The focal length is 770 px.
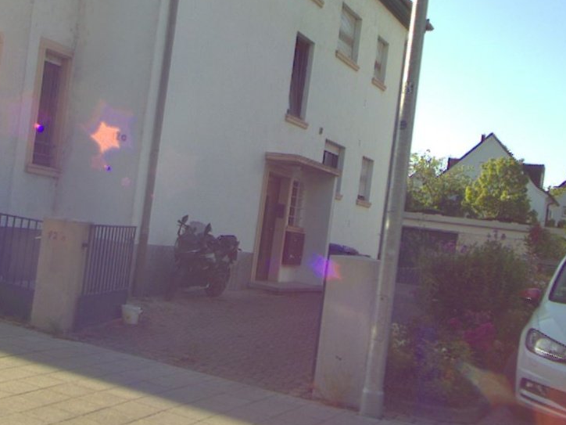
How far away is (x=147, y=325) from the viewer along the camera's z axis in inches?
364

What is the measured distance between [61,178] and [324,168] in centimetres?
607

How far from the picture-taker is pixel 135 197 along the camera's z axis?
11.2 metres

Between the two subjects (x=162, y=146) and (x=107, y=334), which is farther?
(x=162, y=146)

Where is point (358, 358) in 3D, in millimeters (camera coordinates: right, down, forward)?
(609, 1172, 6577)

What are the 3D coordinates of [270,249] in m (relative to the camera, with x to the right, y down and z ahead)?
(-0.28, 0.74, 16.05)

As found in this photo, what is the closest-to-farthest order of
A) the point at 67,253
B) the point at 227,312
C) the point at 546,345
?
the point at 546,345 → the point at 67,253 → the point at 227,312

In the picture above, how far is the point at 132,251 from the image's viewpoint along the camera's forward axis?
9.22 m

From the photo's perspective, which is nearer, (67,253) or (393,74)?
(67,253)

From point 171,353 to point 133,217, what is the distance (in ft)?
12.5

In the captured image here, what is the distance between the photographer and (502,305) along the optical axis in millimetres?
8477

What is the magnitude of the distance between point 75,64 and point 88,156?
57.2 inches

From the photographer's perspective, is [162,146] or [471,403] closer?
[471,403]

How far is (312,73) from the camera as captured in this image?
54.5 ft

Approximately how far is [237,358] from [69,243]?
2116mm

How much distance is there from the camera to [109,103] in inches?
453

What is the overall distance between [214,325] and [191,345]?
149 centimetres

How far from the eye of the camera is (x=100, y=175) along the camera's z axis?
1151 cm

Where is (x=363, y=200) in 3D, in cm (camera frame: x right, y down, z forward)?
(200, -28, 2047)

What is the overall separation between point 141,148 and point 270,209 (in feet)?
16.9

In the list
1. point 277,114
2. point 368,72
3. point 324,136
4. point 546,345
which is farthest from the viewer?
point 368,72

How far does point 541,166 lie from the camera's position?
223 feet

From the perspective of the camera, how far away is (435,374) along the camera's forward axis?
7.05 meters
